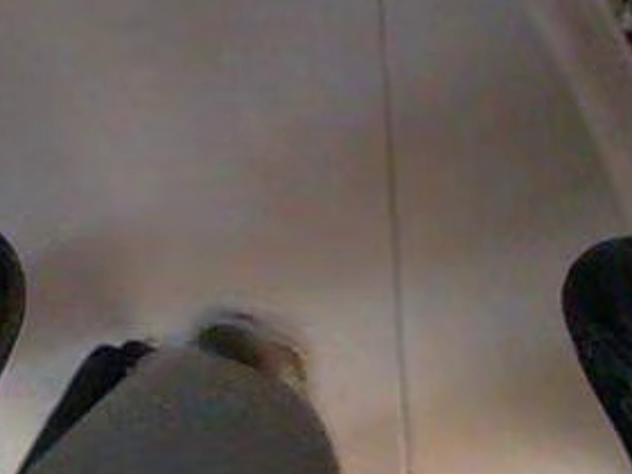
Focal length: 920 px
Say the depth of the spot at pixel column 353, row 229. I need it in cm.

59.4 cm

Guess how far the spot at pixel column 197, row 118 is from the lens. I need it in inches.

23.1 in

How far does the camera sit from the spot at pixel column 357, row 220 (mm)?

594 mm

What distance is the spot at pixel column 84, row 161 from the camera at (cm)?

58.6 cm

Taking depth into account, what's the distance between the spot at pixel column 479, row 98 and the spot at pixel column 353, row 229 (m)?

0.115 m

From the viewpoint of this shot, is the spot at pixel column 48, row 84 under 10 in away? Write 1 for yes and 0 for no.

0

